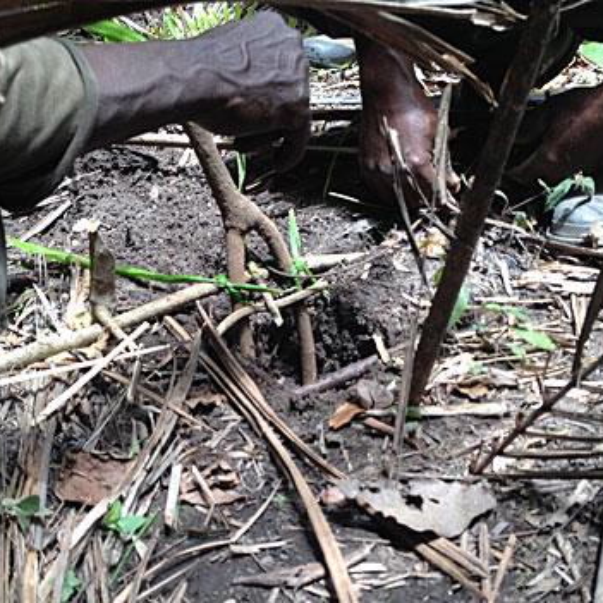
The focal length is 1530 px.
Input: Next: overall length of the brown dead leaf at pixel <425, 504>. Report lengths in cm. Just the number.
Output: 12.7
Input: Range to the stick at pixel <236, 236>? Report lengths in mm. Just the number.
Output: 1466
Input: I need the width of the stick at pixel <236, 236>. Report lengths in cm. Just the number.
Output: 5.0
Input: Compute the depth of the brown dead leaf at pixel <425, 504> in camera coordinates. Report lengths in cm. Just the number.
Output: 126.0
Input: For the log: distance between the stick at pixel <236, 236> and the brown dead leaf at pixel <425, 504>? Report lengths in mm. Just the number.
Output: 348
